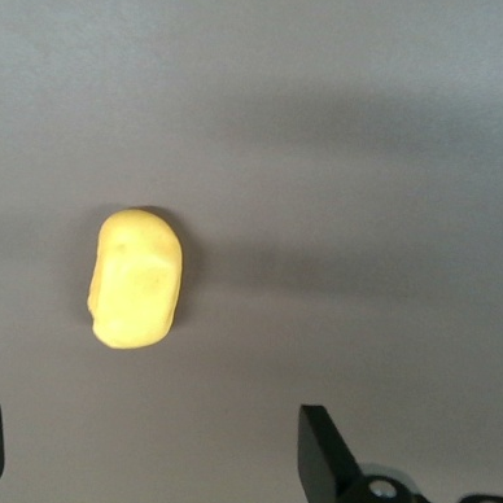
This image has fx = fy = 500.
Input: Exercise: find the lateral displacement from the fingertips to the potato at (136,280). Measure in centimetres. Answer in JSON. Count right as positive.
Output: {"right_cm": -1.7}
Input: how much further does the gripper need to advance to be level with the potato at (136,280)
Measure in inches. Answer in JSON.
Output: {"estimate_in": 5.3}
